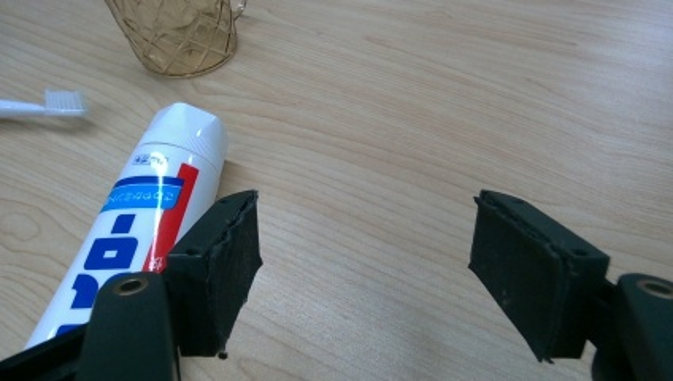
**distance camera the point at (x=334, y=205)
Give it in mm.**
approximately 171mm

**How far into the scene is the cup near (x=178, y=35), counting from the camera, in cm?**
approximately 21.6cm

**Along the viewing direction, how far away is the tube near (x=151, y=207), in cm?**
approximately 13.3cm

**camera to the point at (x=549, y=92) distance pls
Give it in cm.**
approximately 21.7cm

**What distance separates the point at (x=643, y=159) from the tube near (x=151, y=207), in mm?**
approximately 243mm

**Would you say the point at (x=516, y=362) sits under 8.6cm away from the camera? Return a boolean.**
false

